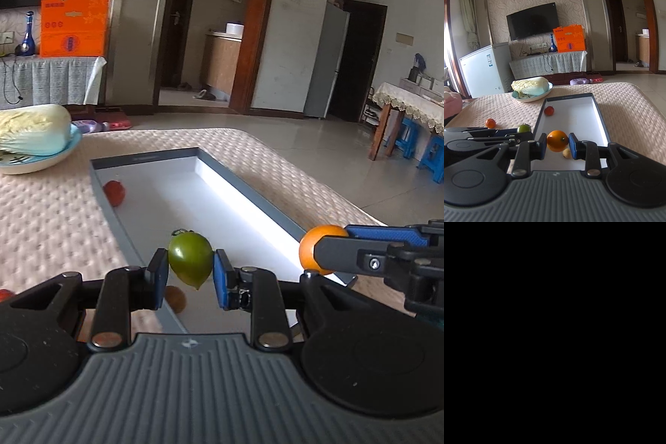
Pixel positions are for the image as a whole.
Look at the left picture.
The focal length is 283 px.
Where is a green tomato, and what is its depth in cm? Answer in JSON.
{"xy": [190, 264], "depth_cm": 14.4}
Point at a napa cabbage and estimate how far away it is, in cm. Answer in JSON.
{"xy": [20, 132], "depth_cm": 38.0}
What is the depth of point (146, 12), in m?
1.832
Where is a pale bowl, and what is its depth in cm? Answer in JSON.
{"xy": [40, 164], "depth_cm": 37.6}
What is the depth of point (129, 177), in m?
0.392
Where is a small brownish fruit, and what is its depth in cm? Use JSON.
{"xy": [176, 298], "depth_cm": 22.0}
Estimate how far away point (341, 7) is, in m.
2.590
